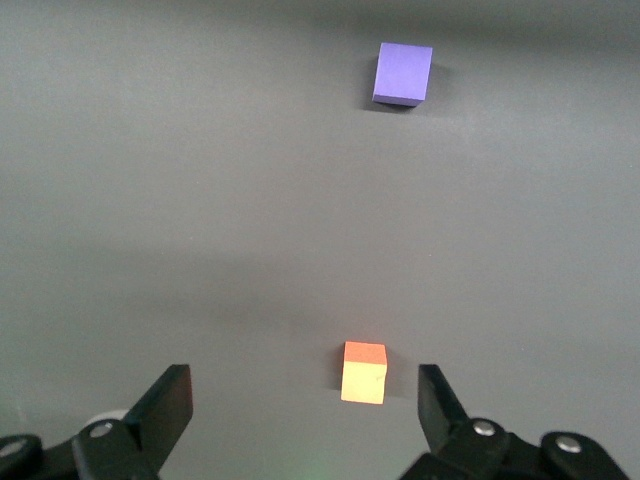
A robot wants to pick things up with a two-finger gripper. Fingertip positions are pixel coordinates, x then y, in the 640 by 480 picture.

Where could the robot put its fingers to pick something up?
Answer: [[336, 368], [390, 373]]

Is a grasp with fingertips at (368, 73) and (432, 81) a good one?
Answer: Yes

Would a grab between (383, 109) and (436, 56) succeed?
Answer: Yes

